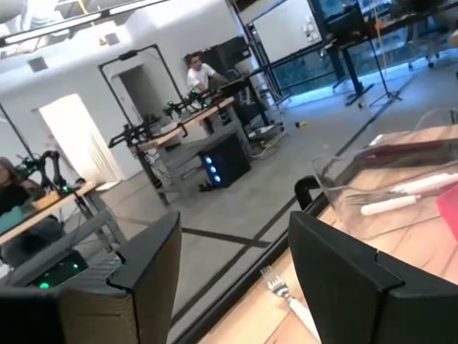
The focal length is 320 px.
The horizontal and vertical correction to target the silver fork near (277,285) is 10 centimetres to the right and 28 centimetres down.
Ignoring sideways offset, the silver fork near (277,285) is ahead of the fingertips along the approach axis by 31 centimetres.
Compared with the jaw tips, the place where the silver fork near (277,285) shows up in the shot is lower.
